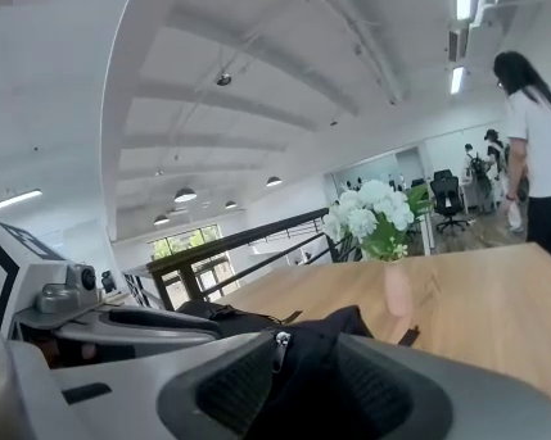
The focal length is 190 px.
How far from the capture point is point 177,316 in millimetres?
141

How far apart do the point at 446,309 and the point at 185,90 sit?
4025 mm

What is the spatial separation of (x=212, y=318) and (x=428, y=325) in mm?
415

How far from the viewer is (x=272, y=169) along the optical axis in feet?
21.409

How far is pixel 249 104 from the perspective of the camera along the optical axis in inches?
152.16

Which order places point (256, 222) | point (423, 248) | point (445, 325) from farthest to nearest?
point (256, 222), point (423, 248), point (445, 325)

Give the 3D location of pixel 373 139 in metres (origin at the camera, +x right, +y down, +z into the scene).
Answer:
(2.637, -2.307, 4.805)

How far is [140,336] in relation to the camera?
0.306 ft

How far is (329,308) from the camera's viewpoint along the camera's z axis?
47.1 centimetres

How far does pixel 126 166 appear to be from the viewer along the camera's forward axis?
12.475 ft

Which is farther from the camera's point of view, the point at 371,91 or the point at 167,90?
the point at 371,91

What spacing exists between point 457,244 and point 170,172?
607.4 centimetres

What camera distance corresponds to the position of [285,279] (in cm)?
85.7

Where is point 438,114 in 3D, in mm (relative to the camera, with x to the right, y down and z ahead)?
(3883, -2734, 3517)

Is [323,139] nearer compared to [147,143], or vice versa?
[147,143]

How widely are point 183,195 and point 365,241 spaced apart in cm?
495.7

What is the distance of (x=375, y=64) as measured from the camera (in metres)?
2.733

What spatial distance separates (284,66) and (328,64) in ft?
2.694

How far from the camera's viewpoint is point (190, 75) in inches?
102.86

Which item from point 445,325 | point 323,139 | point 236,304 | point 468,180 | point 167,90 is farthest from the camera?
point 323,139

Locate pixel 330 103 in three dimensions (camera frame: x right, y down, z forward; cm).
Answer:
(126.6, -287.6, 427.2)
